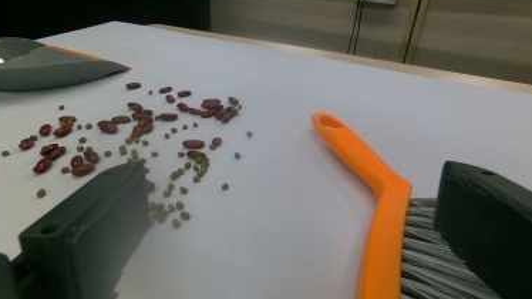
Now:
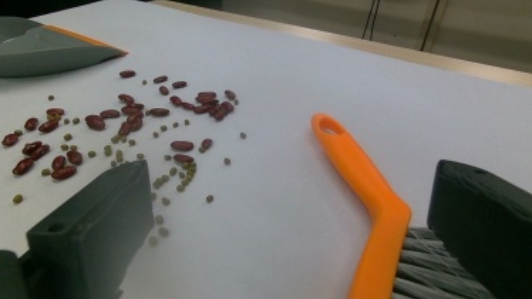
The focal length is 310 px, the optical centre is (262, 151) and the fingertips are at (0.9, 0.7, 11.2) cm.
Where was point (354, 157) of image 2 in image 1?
[356, 146]
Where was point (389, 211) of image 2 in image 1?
[391, 188]
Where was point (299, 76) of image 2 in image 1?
[295, 84]
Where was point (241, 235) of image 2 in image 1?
[257, 216]
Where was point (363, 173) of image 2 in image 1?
[365, 159]
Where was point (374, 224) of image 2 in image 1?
[379, 200]
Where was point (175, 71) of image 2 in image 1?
[179, 83]
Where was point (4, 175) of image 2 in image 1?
[25, 174]
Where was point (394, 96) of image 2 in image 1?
[385, 98]
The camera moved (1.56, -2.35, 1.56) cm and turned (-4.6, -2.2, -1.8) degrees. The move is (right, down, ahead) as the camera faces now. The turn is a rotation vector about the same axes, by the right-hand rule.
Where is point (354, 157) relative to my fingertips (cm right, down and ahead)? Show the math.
Same point in image 1: (356, 146)
Lens distortion: small
With the camera's turn undone = (356, 146) rotated by (4.6, 2.2, 1.8) degrees = (370, 124)
Parallax in y = 124 - 157 = -33 px
Pixels from centre = 124 - 151 = -27 px
Depth = (focal length * move down - pixels from centre * move ahead) / parallax = (310 * (-2.35) - (-27) * 1.56) / (-33) = (-728.5 - (-42.12)) / (-33) = -686.38 / (-33) = 20.8 cm
Right of the camera = (x - centre x) * depth / focal length = (354 - 262) * 20.8 / 310 = 6.2 cm
Down from the camera = (y - centre y) * depth / focal length = (157 - 151) * 20.8 / 310 = 0.4 cm
From the fingertips = (right, down, depth) - fingertips = (6.2, 0.4, 20.8) - (0.9, 0.7, 11.2) = (5.3, -0.3, 9.6) cm
Is that point where the fingertips would close? no
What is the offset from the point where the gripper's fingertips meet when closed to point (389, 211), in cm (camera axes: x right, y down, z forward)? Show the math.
Same point in image 1: (391, 188)
Lens distortion: small
With the camera's turn undone = (391, 188) rotated by (4.6, 2.2, 1.8) degrees = (403, 168)
Parallax in y = 168 - 211 = -43 px
Pixels from centre = 168 - 151 = 17 px
Depth = (focal length * move down - pixels from centre * move ahead) / parallax = (310 * (-2.35) - 17 * 1.56) / (-43) = (-728.5 - 26.52) / (-43) = -755.02 / (-43) = 17.6 cm
Right of the camera = (x - centre x) * depth / focal length = (389 - 262) * 17.6 / 310 = 7.2 cm
Down from the camera = (y - centre y) * depth / focal length = (211 - 151) * 17.6 / 310 = 3.4 cm
From the fingertips = (right, down, depth) - fingertips = (7.2, 3.4, 17.6) - (0.9, 0.7, 11.2) = (6.3, 2.7, 6.4) cm
Is that point where the fingertips would close? no
